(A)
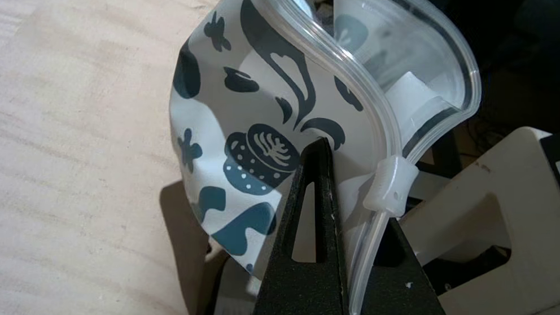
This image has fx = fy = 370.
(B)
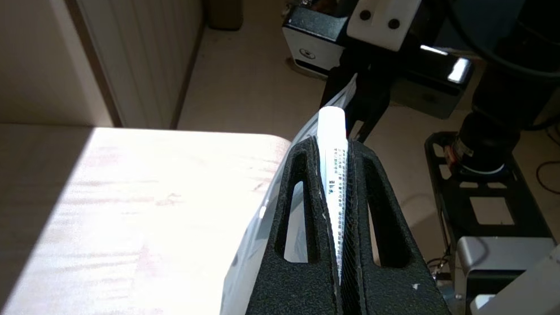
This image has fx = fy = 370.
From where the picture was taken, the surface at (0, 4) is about 29.7 cm away.
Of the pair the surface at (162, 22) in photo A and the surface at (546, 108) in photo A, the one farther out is the surface at (546, 108) in photo A.
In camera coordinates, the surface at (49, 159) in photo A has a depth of 18.4 cm.
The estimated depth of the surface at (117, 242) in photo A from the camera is 17.3 cm.
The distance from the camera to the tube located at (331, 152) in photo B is 11.3 cm.
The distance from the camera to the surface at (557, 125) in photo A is 167.4 cm.
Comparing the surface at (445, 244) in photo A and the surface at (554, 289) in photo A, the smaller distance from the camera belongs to the surface at (554, 289) in photo A.
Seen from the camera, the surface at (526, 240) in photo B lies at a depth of 50.8 cm.
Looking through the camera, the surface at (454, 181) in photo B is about 59.2 cm away.
